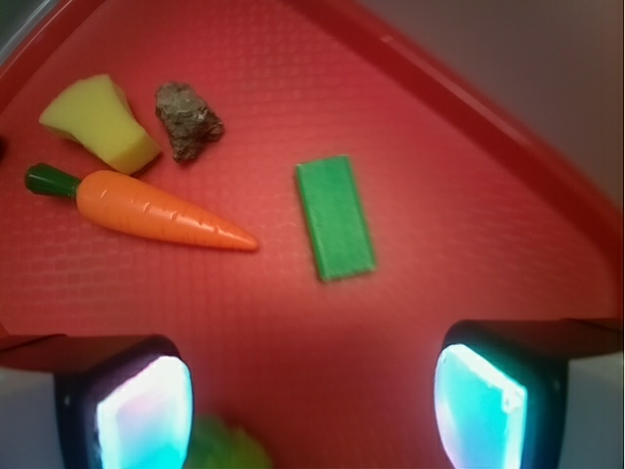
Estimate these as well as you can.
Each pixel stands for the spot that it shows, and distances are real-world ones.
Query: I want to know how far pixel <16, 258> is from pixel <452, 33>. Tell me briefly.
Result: About 303mm, straight-line.
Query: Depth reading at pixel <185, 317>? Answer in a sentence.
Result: Its depth is about 176mm.
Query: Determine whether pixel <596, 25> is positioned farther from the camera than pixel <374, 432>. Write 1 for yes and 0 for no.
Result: 1
